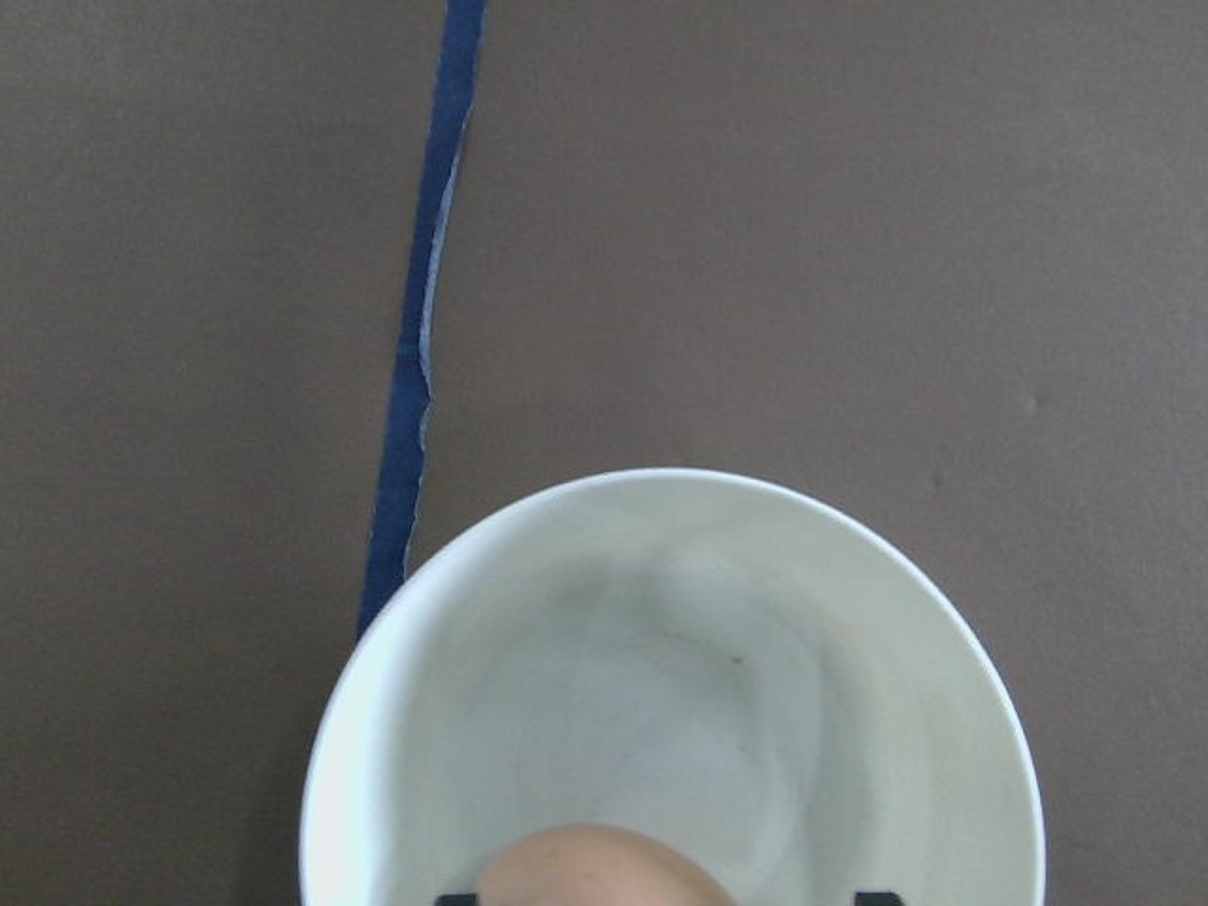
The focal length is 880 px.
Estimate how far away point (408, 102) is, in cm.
20.9
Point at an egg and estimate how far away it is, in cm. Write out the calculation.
Location: (599, 867)
Edges: (489, 865), (695, 865)
Span in pixels = 695 - 489 = 206 px
Real span ≈ 4.2 cm
Distance = focal length * real span / span in pixels = 880 * 4.2 / 206 = 17.9 cm
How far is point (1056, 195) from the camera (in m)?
0.203
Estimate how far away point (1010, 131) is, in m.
0.206
